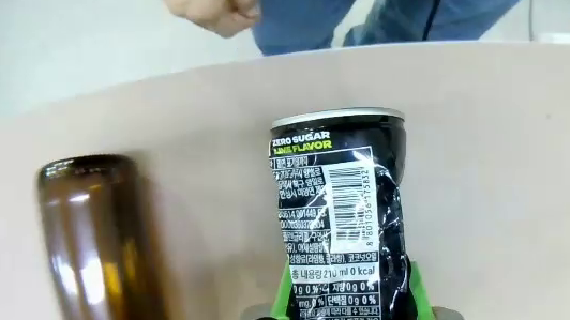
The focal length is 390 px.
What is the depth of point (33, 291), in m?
0.184
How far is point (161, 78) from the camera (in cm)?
19.0
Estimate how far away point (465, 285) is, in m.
0.197
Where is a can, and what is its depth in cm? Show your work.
Location: (336, 158)
Edges: (288, 263), (408, 259)
Span in pixels = sqrt((408 - 288)^2 + (263 - 259)^2) = 120 px
Real span ≈ 4.2 cm
Distance = focal length * real span / span in pixels = 390 * 4.2 / 120 = 13.7 cm
